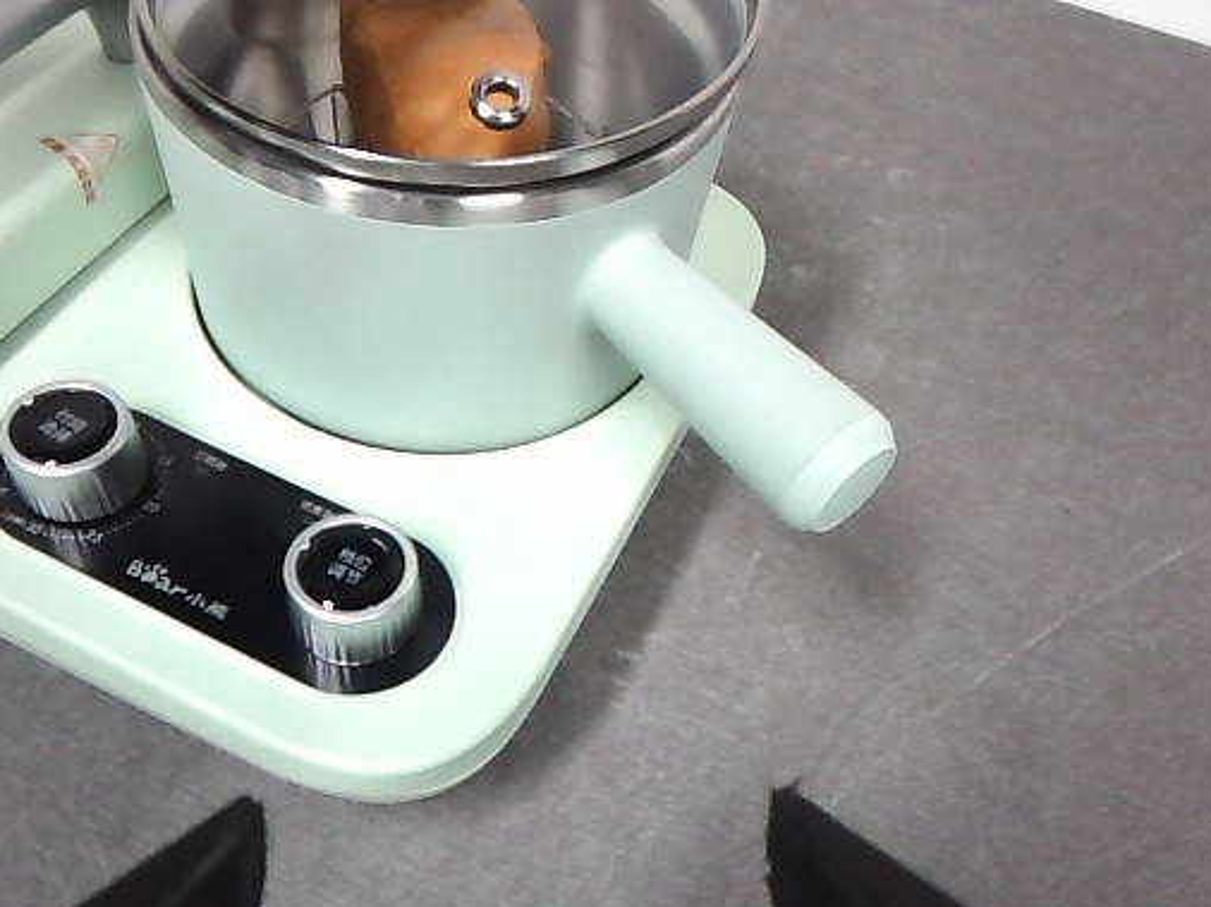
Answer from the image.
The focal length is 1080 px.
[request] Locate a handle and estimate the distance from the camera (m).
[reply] (735, 386), 0.25m
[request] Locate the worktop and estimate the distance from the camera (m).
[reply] (1070, 601), 0.36m
